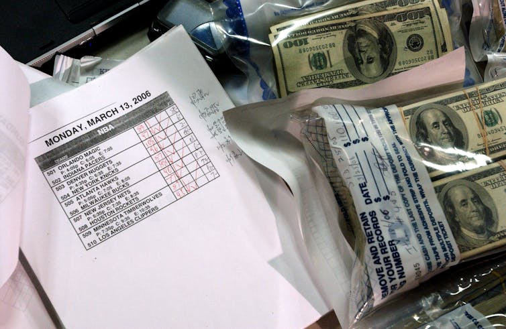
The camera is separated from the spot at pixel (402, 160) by 502 mm.
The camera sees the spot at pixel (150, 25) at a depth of 623 mm.
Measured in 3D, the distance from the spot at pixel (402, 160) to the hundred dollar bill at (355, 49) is 131 mm.
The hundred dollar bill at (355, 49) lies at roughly 579 mm from the camera.
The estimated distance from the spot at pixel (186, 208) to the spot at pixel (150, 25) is 194 mm.
